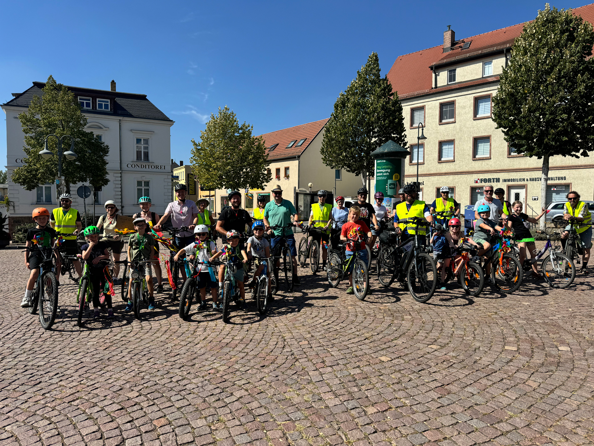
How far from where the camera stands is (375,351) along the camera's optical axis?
4590 millimetres

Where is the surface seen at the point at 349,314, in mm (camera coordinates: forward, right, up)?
(6133, 817, -1418)

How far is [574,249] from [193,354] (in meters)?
8.45

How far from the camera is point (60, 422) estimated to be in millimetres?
3160

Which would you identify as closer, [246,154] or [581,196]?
[581,196]

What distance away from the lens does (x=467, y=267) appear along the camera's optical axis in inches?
283

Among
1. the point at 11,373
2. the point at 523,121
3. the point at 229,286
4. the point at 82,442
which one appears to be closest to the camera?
the point at 82,442

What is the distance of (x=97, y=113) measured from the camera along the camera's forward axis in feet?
112

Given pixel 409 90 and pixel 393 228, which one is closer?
pixel 393 228

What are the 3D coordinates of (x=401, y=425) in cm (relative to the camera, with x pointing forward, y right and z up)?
(307, 82, -157)

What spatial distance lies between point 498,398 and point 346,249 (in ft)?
13.7

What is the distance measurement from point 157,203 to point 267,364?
34965 mm

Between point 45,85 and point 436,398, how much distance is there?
3185 centimetres

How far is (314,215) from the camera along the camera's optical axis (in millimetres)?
9039

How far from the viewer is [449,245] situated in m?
7.44

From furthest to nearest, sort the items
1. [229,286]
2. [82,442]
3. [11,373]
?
[229,286] → [11,373] → [82,442]

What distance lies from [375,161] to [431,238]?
766 cm

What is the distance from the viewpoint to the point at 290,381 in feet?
12.6

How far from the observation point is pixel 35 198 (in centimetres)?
3192

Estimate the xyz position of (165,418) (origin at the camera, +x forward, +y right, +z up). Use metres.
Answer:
(3.21, -1.07, -1.59)

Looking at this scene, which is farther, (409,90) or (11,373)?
(409,90)

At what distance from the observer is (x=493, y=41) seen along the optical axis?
32.3 m

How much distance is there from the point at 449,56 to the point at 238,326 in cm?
3449
